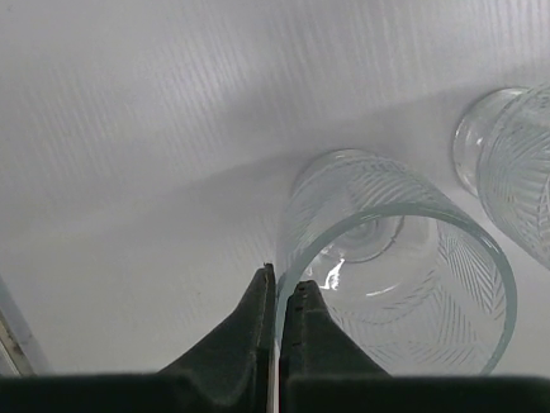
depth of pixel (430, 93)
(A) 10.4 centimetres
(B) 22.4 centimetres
(B)
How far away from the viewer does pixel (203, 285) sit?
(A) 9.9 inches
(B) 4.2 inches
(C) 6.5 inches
(A)
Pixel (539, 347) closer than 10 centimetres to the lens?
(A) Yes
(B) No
(B)
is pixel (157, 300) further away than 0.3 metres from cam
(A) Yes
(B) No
(B)
